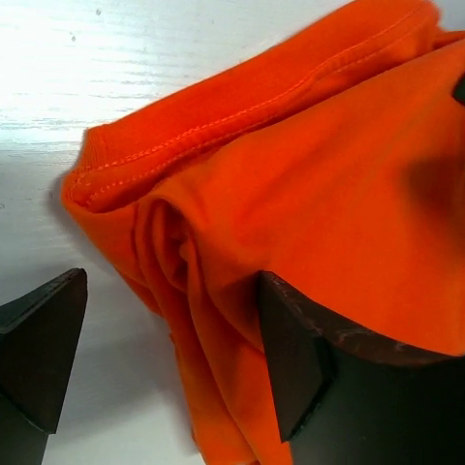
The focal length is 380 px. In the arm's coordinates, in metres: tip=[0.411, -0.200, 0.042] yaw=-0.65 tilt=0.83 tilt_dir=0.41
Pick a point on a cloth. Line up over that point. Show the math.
Cloth: pixel (321, 165)
Going straight down, the gripper lands at: (169, 278)
Gap right in the image ≈ 0.063 m
Gap up in the image ≈ 0.045 m
Image right, in the arm's axes = (cos(yaw), sin(yaw)) = (cos(-0.65), sin(-0.65)) = (0.796, -0.605)
Image up, in the arm's axes = (-sin(yaw), cos(yaw)) = (0.605, 0.796)
Move = gap right × image right + gap up × image up = 0.063 × (0.796, -0.605) + 0.045 × (0.605, 0.796) = (0.077, -0.002) m
Target = tip + move = (0.411, -0.200) + (0.077, -0.002) = (0.488, -0.202) m
Distance to move = √(0.077² + (-0.002)²) = 0.077 m
Lined up before the move (within 0.02 m)? 0.077 ≥ 0.02, so no
